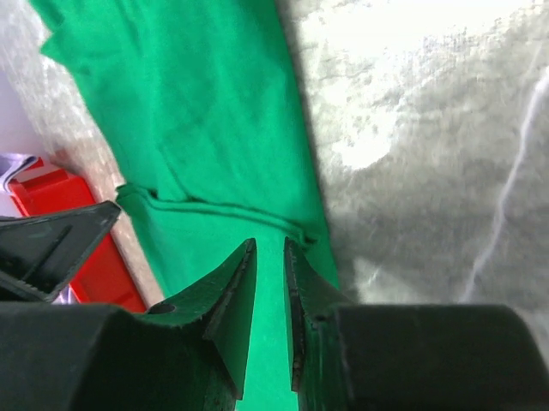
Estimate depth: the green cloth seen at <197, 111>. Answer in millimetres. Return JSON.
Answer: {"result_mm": 148}
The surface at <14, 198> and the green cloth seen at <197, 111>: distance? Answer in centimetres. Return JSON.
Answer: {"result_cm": 39.6}
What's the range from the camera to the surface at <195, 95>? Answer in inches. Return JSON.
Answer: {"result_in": 5.6}
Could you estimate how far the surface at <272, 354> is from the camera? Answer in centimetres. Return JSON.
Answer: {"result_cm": 22.3}
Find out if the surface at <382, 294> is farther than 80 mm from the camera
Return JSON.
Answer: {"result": true}
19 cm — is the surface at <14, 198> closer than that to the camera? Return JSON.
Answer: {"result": false}
